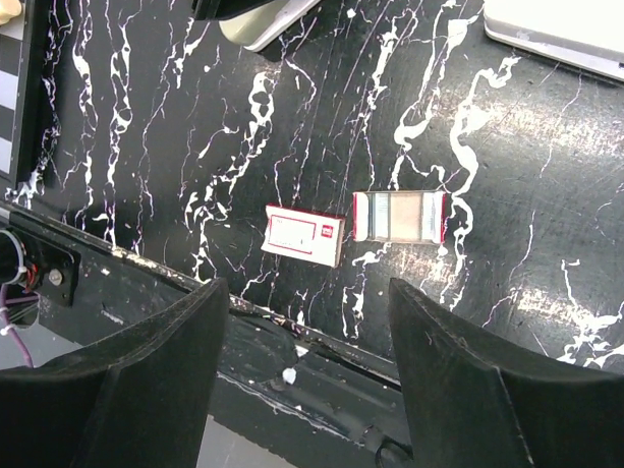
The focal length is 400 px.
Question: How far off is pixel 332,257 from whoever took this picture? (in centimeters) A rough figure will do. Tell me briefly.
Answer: In this image, the depth of pixel 332,257 is roughly 32 cm.

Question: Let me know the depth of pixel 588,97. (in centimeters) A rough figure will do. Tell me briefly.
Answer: The estimated depth of pixel 588,97 from the camera is 25 cm.

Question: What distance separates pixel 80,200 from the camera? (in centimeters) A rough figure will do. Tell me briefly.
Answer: The estimated depth of pixel 80,200 from the camera is 44 cm.

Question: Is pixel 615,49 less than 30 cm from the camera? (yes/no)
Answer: Yes.

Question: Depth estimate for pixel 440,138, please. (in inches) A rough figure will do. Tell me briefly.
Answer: The camera is separated from pixel 440,138 by 11 in.

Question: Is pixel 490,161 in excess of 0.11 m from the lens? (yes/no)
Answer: Yes.

